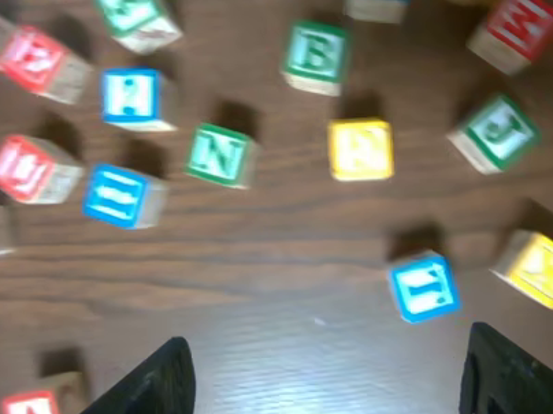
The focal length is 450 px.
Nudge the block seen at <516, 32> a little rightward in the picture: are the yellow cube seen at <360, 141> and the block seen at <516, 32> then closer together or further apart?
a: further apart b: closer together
a
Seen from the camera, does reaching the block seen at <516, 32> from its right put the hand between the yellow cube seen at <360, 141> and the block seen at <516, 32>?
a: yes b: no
b
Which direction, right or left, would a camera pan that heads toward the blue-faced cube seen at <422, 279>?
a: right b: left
a
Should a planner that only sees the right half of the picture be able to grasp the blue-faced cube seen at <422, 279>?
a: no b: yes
b
